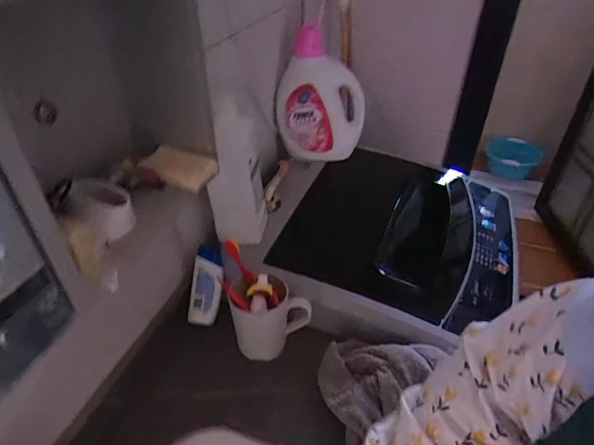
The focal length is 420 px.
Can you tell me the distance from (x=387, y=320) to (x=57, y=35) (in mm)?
567

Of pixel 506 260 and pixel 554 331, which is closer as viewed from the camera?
pixel 554 331

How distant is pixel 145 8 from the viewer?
0.392m

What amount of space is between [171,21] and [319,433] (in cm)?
52.3

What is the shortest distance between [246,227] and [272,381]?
246 mm

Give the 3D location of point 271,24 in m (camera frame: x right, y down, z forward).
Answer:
(-0.053, -0.418, 0.879)

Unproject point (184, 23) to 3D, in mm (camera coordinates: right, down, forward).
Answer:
(-105, -186, 389)

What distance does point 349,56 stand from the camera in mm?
1224

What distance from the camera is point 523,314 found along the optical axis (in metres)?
0.302

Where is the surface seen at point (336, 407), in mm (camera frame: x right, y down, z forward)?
(53, 252, 569)

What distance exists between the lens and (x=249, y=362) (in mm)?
644

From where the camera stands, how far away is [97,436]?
0.544 metres

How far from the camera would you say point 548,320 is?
28.1cm

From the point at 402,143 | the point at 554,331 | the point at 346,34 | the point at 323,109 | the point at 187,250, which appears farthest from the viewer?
the point at 402,143

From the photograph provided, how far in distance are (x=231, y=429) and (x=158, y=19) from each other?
0.503 meters

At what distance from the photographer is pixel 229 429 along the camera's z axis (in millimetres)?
563

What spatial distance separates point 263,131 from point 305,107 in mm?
104

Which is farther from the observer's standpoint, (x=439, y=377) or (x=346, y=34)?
(x=346, y=34)

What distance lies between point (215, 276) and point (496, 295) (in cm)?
48.8

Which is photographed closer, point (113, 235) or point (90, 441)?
point (113, 235)

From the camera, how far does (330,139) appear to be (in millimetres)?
939

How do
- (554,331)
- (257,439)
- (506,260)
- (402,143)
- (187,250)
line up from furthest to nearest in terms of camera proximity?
(402,143) → (506,260) → (187,250) → (257,439) → (554,331)

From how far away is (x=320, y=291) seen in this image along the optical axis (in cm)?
67.0
